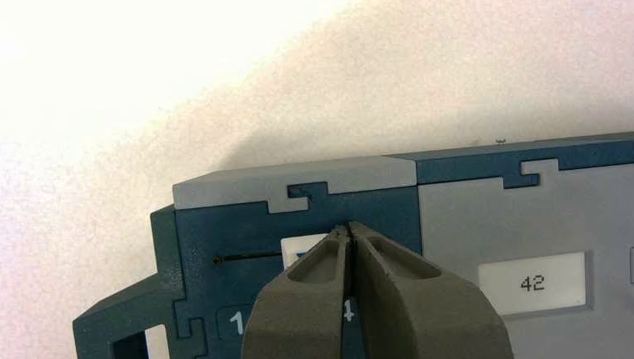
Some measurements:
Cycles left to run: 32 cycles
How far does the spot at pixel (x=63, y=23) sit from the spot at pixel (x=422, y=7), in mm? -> Straight line: 221 mm.
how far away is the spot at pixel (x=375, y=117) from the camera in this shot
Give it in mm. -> Its depth is about 232 mm.
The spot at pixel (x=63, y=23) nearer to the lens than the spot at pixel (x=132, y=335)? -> No.
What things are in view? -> A gripper, a blue and grey plastic device, a pale surface
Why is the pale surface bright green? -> It isn't green; it's whitish-beige.
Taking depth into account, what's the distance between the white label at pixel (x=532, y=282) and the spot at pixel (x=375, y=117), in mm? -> About 128 mm.
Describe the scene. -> A dark gripper reaches over a blue and grey plastic device with interlocking panels, lying on a pale surface. Part of a white label shows beside the gripper's fingers, and another panel has a small white rectangle with a number on it. Bright light washes out the upper left of the view.
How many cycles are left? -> 32 cycles
